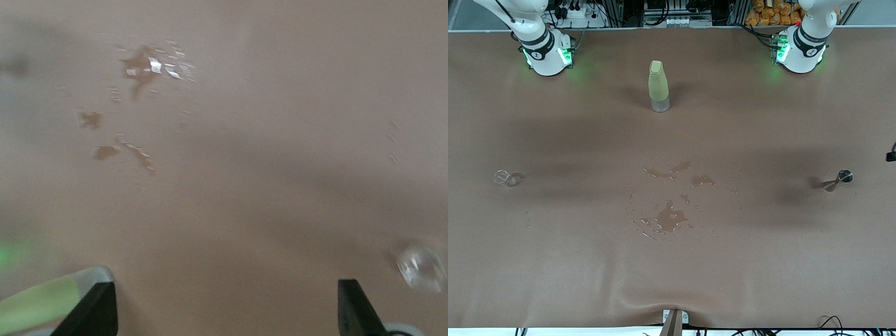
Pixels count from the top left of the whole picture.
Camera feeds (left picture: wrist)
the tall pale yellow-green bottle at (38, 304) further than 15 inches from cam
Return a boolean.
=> True
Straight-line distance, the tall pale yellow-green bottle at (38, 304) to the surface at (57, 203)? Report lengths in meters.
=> Around 0.286 meters.
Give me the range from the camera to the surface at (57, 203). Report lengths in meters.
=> Around 0.916 meters.
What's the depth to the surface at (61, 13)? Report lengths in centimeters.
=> Around 90.3 centimeters.
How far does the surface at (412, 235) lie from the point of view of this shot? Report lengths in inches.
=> Around 20.0 inches.
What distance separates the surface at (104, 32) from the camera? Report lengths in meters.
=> Around 0.825 meters.
